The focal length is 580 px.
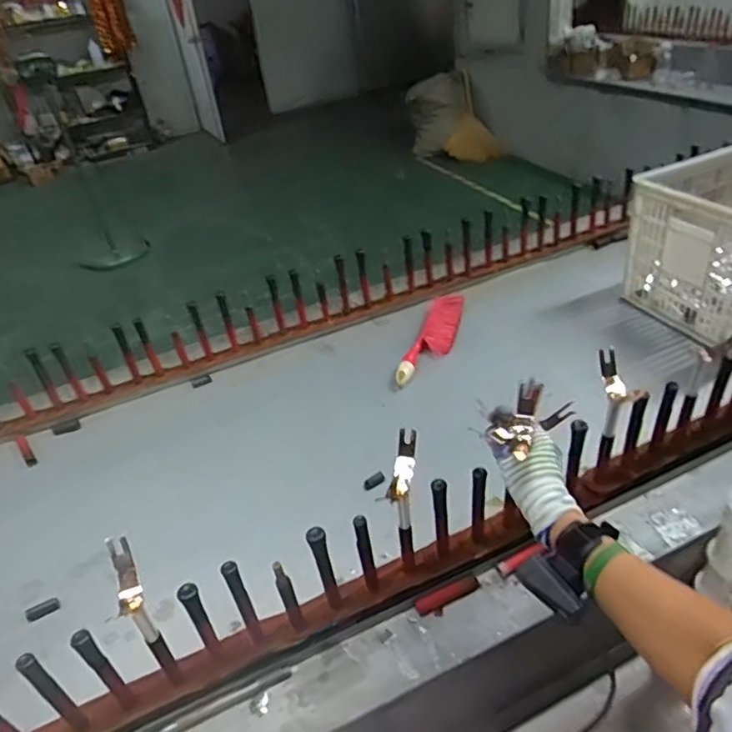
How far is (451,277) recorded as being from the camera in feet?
4.518

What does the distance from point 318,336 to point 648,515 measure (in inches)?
29.53

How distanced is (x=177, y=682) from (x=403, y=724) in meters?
0.304

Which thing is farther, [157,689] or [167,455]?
[167,455]

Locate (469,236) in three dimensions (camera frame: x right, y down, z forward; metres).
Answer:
(0.241, -0.301, 1.342)

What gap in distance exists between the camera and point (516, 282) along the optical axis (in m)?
1.252

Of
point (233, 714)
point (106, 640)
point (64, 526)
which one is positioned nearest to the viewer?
point (233, 714)

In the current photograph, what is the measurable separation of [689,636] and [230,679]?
1.626ft

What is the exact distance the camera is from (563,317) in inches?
46.34

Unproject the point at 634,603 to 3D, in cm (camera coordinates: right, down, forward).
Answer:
(23.7, 20.9, 50.9)

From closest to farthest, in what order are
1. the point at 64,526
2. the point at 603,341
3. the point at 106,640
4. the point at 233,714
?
the point at 233,714 → the point at 106,640 → the point at 64,526 → the point at 603,341

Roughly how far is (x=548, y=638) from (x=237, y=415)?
0.687 meters

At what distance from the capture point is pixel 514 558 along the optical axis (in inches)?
29.68

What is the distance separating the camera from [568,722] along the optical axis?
75.7 cm

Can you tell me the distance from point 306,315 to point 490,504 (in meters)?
0.600

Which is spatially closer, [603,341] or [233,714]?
[233,714]

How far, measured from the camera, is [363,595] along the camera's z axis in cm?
74.0

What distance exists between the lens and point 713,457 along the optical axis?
0.864 m

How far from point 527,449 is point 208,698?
466 mm

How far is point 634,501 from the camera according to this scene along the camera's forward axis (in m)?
0.828

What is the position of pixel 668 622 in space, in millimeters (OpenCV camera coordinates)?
(255, 217, 488)

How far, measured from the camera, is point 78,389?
3.711 ft

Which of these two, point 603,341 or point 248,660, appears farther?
point 603,341
